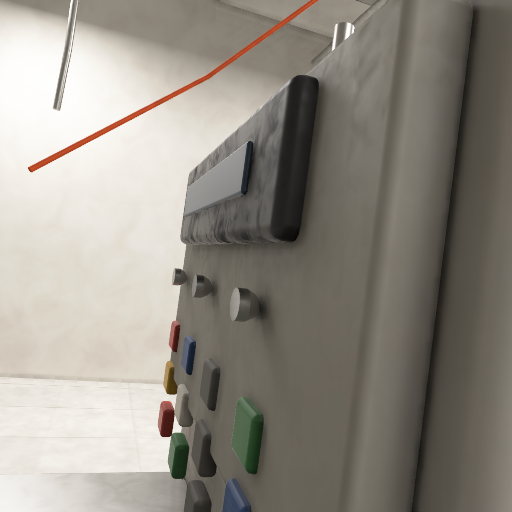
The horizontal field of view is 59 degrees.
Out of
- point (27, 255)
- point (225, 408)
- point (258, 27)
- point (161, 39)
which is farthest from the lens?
point (258, 27)

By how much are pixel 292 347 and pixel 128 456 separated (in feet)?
9.738

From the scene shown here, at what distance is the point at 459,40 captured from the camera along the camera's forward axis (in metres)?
0.311

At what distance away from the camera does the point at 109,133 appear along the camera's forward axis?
14.735ft

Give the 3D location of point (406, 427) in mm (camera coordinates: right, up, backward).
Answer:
(101, -115, -303)

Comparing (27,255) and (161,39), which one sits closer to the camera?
(27,255)

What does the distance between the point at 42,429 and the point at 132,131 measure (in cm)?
285.3

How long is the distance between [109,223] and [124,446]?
2.231 meters

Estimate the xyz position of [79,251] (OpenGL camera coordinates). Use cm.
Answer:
(-173.4, 4.4, -442.5)

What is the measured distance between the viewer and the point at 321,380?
34.1 centimetres

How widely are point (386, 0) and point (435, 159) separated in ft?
12.491

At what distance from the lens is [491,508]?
10.31 inches

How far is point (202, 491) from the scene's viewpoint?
633mm

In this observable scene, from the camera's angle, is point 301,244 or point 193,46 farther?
point 193,46

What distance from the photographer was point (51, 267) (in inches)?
171.23

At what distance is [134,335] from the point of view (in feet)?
15.098

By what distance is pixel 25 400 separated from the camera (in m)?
3.713

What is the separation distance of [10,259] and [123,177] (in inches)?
51.64

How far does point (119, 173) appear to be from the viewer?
452.8cm

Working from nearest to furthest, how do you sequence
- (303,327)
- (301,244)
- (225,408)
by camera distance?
(303,327) < (301,244) < (225,408)

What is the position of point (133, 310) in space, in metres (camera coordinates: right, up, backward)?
(-1.250, -0.556, -4.594)

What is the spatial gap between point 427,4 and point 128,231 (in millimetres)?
4490

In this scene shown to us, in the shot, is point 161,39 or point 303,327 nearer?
point 303,327
